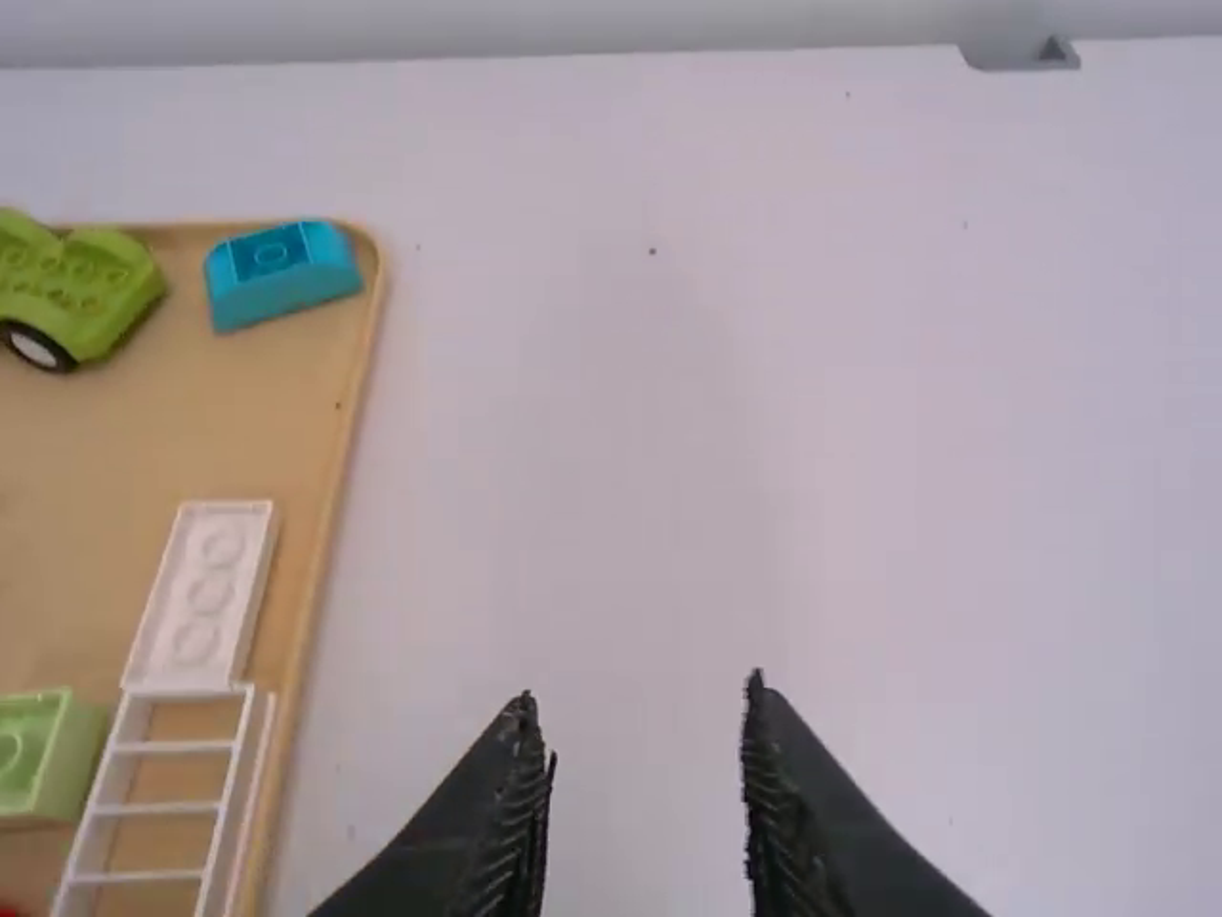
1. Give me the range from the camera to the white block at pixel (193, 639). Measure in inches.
About 9.0 inches.
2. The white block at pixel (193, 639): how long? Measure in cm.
About 6.4 centimeters.
